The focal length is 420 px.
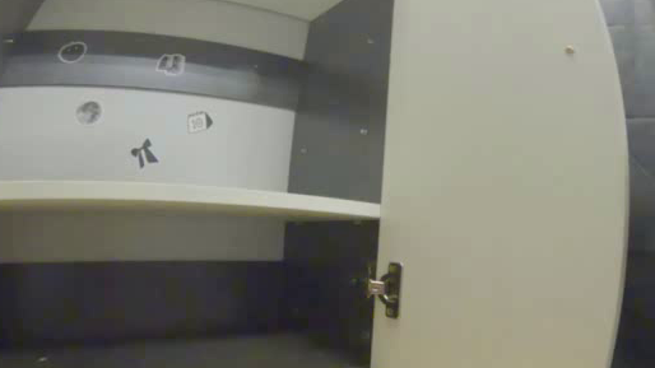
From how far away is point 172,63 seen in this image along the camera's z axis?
2.014ft

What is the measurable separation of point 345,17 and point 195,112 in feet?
0.973

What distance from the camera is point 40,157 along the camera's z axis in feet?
1.614

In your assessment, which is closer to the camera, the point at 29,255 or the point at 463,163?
the point at 463,163

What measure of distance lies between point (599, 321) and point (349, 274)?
300mm

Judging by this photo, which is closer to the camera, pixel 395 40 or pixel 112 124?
pixel 395 40

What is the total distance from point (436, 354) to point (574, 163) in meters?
0.225

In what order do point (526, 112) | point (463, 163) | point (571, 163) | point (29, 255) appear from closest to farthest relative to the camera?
point (571, 163) → point (526, 112) → point (463, 163) → point (29, 255)

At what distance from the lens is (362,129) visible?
524 millimetres

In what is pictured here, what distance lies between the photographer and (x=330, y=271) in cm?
50.6

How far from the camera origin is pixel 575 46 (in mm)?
275

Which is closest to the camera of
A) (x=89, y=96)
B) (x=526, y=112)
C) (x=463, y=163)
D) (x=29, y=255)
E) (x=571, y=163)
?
(x=571, y=163)

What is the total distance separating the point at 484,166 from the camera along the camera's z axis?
0.333 m

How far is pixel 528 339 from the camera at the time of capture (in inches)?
10.16

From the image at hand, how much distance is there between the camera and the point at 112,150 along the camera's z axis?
0.551 m

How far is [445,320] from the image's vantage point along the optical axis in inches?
12.98

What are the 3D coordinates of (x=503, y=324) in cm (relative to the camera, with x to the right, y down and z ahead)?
(13.9, 11.9, 27.9)

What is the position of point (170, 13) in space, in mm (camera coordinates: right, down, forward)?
(-272, -360, 623)

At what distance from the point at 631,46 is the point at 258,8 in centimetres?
96.5

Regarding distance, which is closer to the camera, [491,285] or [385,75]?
[491,285]

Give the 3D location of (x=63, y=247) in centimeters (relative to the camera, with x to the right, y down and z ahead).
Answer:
(-37.7, 7.1, 48.8)

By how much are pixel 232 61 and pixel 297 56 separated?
0.131m

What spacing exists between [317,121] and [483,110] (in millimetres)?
331
